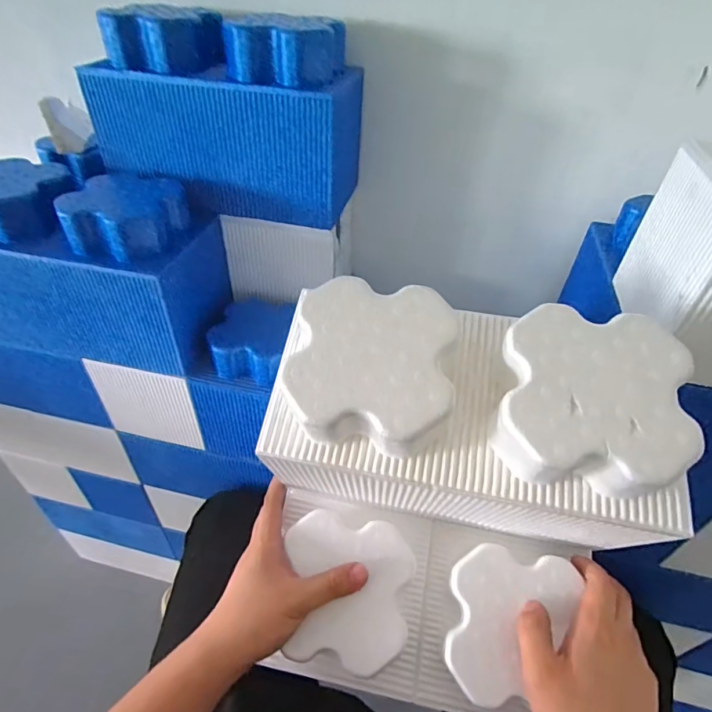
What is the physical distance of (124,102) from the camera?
1.714 feet

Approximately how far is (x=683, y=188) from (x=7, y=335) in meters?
0.803

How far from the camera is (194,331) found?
57.4 centimetres

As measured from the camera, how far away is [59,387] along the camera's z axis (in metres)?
0.666

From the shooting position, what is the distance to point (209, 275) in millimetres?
597

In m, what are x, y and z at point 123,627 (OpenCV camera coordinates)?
(-0.693, 0.808, 1.352)

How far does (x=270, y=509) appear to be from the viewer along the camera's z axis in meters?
0.418

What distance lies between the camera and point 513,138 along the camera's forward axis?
2.031 ft

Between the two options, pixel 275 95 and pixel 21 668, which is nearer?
pixel 275 95

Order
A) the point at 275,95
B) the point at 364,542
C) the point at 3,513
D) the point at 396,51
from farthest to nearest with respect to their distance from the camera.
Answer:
the point at 3,513 → the point at 396,51 → the point at 275,95 → the point at 364,542

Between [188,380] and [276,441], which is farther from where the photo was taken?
[188,380]

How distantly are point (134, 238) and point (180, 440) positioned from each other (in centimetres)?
31.4

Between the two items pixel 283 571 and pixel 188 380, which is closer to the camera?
pixel 283 571

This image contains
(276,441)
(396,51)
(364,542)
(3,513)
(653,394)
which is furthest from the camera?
(3,513)

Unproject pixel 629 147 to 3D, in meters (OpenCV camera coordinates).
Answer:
(0.333, -0.253, 0.567)

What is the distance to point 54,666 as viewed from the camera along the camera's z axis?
1.274 metres

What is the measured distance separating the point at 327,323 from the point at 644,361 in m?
0.212

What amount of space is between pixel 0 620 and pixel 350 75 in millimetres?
1609

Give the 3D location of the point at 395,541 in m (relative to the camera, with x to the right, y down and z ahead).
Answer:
(0.034, 0.162, 0.401)

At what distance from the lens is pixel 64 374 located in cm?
64.6

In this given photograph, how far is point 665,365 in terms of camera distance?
0.998 ft

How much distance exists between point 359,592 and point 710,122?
61.9cm

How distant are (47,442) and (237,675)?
0.651 m
